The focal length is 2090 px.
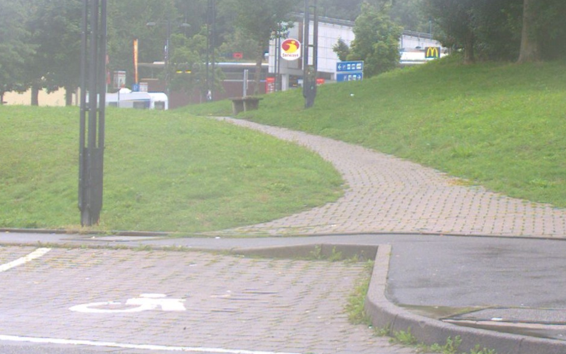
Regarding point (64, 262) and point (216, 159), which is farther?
point (216, 159)

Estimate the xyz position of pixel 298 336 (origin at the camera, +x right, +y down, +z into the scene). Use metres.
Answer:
(0.10, 1.06, 14.02)

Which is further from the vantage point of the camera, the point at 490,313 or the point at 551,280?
the point at 551,280

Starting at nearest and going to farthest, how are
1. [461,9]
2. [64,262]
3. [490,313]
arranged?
[490,313]
[64,262]
[461,9]

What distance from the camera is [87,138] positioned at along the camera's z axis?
93.8ft

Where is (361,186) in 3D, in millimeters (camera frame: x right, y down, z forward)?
(977, 119, 25961)

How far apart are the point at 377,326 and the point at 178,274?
435 cm

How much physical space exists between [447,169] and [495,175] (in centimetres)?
218

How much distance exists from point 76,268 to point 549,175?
949cm

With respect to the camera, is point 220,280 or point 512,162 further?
point 512,162

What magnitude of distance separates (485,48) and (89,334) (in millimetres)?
40353

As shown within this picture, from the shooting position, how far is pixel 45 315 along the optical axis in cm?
1543

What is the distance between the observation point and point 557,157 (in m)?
28.4

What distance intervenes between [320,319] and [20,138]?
14846 millimetres

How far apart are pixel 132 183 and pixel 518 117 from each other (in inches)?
386

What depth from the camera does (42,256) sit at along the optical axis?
66.5 ft

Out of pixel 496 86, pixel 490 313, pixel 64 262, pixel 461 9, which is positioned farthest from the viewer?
pixel 461 9

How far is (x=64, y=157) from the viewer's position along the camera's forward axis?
27.7 meters

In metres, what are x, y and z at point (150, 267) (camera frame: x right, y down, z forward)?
(-1.20, 0.82, 18.88)

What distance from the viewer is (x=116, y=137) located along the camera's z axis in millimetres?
28733

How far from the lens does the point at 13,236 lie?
73.0ft

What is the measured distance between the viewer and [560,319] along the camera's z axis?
13.2 meters

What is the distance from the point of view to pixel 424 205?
23.9m
